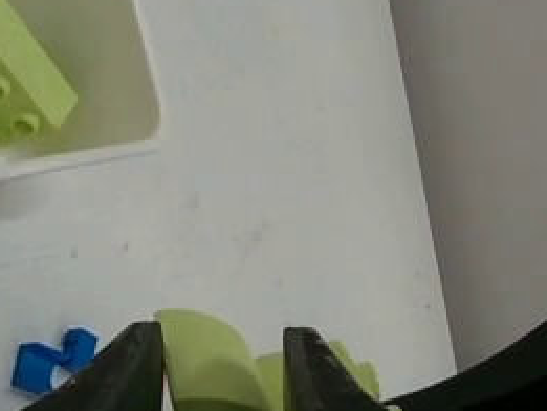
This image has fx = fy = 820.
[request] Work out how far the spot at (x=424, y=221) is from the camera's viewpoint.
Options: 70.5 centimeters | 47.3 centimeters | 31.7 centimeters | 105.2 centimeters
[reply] 70.5 centimeters
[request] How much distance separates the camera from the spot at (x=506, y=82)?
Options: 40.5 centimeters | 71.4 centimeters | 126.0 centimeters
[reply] 71.4 centimeters
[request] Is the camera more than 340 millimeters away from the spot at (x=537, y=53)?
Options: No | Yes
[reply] Yes
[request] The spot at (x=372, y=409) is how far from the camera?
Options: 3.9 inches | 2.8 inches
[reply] 3.9 inches
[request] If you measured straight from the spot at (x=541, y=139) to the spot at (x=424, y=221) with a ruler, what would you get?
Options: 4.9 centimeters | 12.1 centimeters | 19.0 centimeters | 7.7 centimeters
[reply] 12.1 centimeters
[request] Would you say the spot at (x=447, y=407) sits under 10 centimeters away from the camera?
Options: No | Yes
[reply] No
